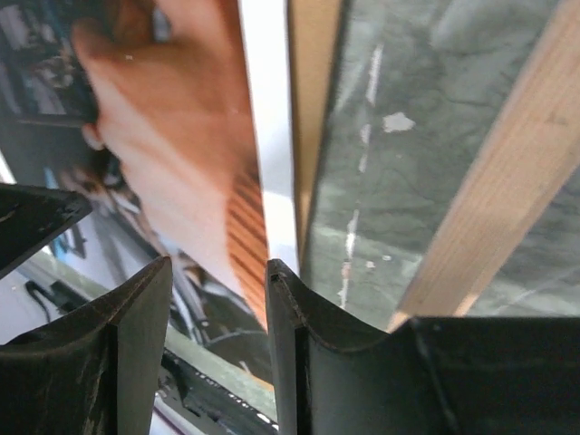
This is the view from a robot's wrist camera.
Tell me the sideways offset of the wood strip at (553, 121) relative to the end effector.
A: right 8.3 centimetres
B: left 8.3 centimetres
A
